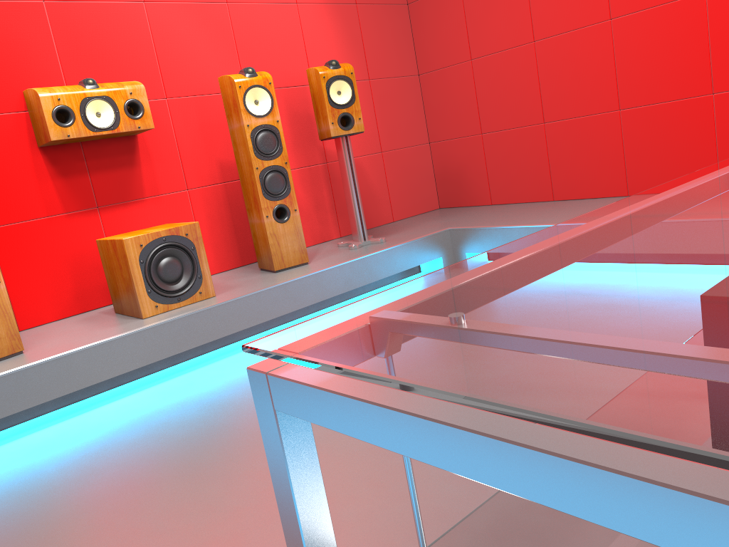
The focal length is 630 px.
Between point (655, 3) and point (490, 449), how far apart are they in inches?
147

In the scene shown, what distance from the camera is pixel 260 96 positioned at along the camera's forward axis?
10.5 ft

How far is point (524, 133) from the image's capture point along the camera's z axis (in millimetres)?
4131

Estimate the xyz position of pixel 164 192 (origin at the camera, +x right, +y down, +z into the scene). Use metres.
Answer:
(-1.09, -0.44, 3.43)

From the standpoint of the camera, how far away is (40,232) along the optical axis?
303cm

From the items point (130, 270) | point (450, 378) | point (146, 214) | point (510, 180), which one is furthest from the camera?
point (510, 180)

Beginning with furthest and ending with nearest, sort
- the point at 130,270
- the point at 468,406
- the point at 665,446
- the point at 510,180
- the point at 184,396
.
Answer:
1. the point at 510,180
2. the point at 130,270
3. the point at 184,396
4. the point at 468,406
5. the point at 665,446

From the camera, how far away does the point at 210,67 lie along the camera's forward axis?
3.58 meters

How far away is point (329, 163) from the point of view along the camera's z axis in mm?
4154

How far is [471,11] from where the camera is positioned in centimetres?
419

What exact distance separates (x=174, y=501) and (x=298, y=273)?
1.65m

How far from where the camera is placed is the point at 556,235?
0.57 m

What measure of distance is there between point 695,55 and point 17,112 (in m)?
3.37

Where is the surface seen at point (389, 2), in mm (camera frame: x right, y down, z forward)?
(178, -1912, 4456)

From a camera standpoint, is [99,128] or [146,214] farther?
[146,214]

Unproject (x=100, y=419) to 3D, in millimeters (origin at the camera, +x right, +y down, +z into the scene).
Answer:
(-982, 542, 2350)

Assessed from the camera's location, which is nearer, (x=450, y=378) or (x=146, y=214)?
(x=450, y=378)

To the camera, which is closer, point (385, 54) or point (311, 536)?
point (311, 536)

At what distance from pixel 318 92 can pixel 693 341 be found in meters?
3.45

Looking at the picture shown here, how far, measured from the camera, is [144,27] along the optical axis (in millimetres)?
3330

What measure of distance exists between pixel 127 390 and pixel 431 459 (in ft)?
8.47

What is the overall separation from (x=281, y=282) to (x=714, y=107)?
7.84 feet

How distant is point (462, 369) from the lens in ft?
0.96
